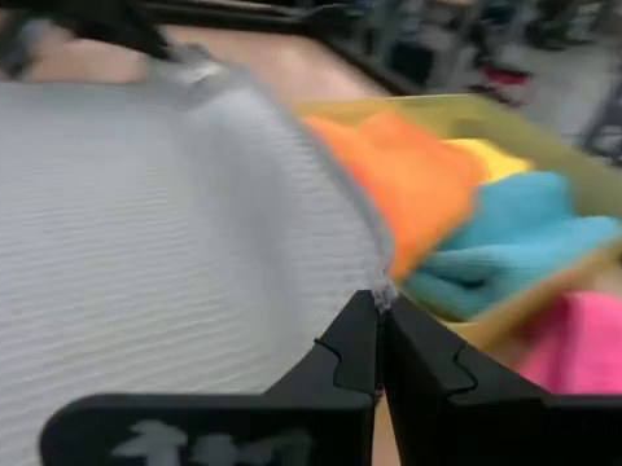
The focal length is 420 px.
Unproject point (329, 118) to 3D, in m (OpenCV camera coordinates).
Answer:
(0.013, -0.078, 0.286)

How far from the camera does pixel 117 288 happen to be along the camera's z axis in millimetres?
212

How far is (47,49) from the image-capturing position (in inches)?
16.50

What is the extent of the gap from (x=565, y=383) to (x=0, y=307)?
0.856ft

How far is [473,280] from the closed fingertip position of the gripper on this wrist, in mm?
118

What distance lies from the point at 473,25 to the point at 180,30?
3.38 meters

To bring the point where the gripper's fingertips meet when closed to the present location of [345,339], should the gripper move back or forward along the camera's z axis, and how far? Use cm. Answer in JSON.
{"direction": "back", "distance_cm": 3.3}

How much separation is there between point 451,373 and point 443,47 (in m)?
3.64

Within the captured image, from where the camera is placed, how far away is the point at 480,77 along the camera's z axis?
3.31 meters

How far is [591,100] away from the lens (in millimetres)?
3644

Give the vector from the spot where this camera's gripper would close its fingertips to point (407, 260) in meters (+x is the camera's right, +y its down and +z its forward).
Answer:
(0.034, -0.005, 0.110)

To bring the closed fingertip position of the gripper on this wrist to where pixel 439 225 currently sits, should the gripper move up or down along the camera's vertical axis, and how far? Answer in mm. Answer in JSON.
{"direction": "up", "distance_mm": 23}

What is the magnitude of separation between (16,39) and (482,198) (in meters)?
0.34

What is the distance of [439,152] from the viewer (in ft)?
0.83

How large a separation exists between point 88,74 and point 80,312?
28.8cm

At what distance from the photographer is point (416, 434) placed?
0.235ft

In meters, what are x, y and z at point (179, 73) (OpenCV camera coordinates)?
(-0.110, -0.134, 0.359)

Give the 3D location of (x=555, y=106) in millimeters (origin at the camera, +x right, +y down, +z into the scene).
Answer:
(2085, -1079, 3454)

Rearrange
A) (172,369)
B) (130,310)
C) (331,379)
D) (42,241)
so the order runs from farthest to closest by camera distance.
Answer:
(42,241) → (130,310) → (172,369) → (331,379)

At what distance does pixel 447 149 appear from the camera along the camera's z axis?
256mm

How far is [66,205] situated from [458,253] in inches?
8.78

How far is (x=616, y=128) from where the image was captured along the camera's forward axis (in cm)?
239.3

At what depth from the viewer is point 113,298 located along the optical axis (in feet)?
0.68

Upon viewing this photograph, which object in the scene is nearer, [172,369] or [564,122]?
[172,369]

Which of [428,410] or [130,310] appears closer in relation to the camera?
[428,410]

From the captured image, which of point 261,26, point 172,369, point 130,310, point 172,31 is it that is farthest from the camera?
point 261,26

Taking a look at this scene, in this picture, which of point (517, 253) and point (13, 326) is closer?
point (13, 326)
